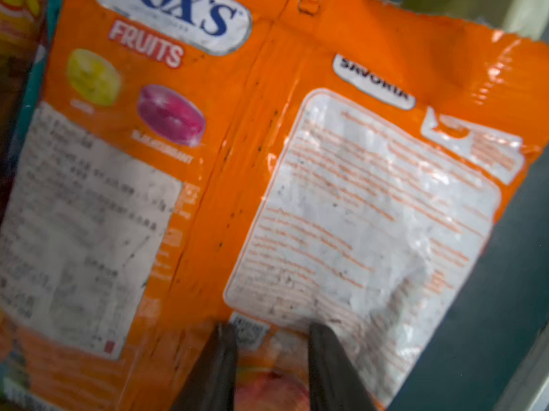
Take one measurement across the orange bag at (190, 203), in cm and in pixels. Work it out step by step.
Physical span ≈ 12.0 cm
Opposite edges: (27, 138), (447, 307)
Span in the image = √((447 - 27)² + (307 - 138)²) = 453 px
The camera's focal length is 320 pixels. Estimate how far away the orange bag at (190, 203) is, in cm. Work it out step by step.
Depth = focal length × physical span / span in the image = 320 × 12.0 / 453 = 8.5 cm
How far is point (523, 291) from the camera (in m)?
0.182
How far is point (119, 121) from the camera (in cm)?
8.1
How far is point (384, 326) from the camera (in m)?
0.087
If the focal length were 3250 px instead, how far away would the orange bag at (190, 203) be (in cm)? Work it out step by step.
Depth = focal length × physical span / span in the image = 3250 × 12.0 / 453 = 86.1 cm
